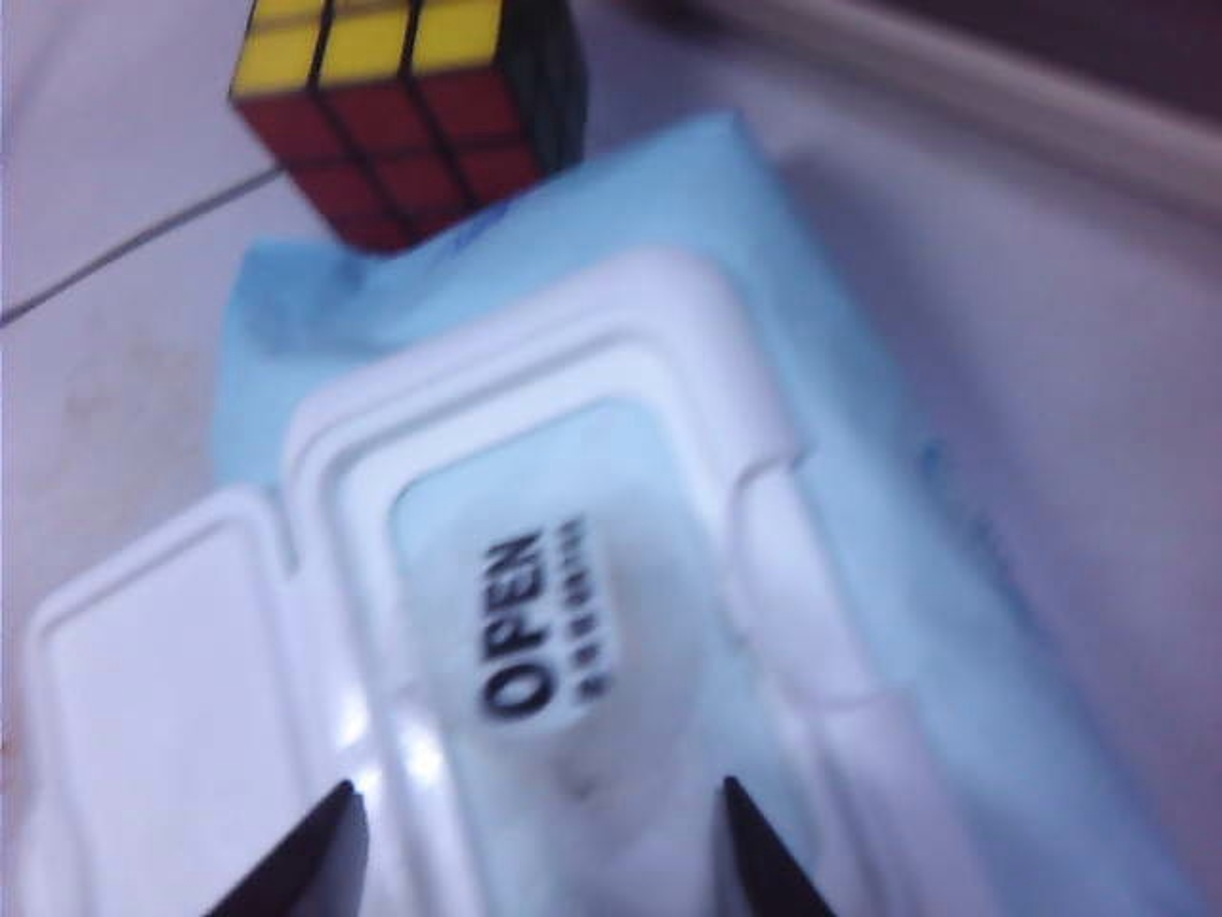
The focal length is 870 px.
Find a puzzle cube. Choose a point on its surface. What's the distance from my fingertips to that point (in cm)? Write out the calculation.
Where the fingertips would meet: pixel (540, 794), depth ≈ 9.6 cm
Puzzle cube: pixel (413, 113), depth ≈ 17.3 cm
Ahead = object depth - fingertip depth = 17.3 - 9.6 = 7.7 cm
Right of the fingertips ≈ -3.2 cm
Down from the fingertips ≈ -10.5 cm
Total distance = √(ahead² + right² + down²) = √(7.7² + (-3.2)² + (-10.5)²) = 13.4 cm
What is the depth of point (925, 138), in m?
0.20
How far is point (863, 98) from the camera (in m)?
0.21
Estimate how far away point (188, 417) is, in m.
0.22
